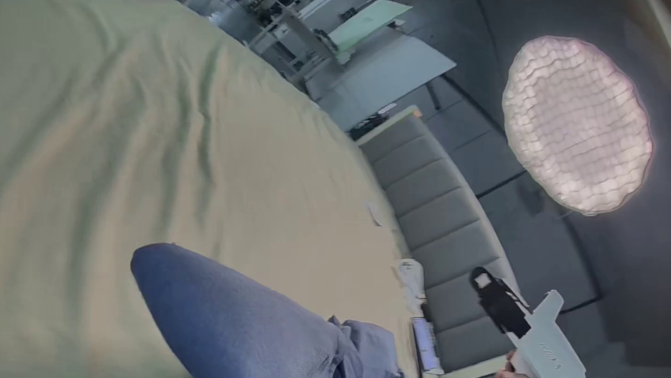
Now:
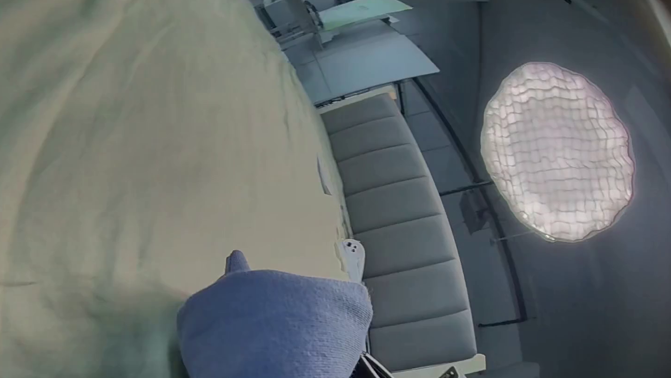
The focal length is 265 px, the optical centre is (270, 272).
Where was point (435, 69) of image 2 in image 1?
[452, 64]
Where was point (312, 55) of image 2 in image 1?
[336, 78]
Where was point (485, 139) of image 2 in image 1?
[509, 131]
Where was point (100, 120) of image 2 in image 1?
[251, 246]
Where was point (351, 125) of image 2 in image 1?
[388, 151]
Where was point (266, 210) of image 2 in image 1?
[337, 263]
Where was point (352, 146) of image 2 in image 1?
[394, 172]
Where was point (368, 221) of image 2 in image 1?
[420, 238]
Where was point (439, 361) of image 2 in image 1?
[499, 353]
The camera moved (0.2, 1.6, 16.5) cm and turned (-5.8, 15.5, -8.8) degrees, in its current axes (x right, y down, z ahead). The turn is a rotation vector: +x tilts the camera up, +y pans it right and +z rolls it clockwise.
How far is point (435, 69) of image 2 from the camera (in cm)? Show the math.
Same point in image 1: (452, 64)
Lens distortion: too large to triangulate
Depth ≈ 180.6 cm
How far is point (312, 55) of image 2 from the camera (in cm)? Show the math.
Same point in image 1: (336, 78)
Lens distortion: too large to triangulate
Depth ≈ 273.2 cm
